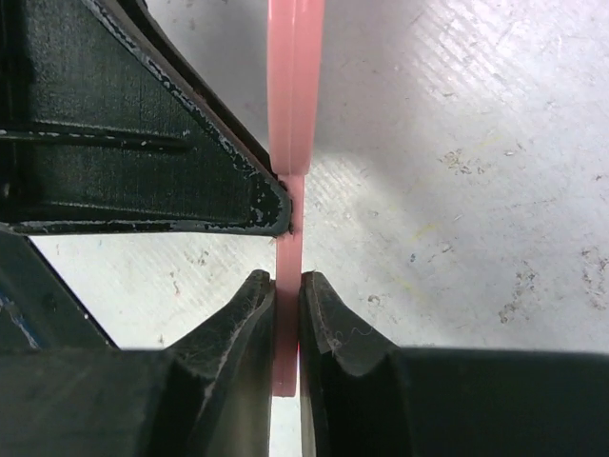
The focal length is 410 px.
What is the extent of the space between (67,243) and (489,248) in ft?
0.884

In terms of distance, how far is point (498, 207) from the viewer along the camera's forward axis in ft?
0.622

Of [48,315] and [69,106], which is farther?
[48,315]

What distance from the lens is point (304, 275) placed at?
0.135 m

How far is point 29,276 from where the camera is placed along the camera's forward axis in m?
0.306

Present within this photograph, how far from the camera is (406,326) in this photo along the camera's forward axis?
0.715ft

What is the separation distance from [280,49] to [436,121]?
0.360 ft

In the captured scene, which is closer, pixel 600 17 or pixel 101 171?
pixel 101 171

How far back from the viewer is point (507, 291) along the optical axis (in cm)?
19.7

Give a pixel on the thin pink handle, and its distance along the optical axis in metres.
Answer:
[288, 143], 0.112 metres

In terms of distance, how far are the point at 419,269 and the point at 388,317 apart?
0.032m

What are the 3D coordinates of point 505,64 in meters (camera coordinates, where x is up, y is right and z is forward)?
(0.069, 0.085, 0.175)

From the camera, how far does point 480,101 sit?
181mm

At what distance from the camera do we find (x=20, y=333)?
32.3 centimetres

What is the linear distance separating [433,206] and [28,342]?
0.325m

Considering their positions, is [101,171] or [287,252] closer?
[101,171]

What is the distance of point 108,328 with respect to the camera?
0.960ft

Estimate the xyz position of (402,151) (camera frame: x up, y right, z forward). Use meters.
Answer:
(0.036, 0.046, 0.197)
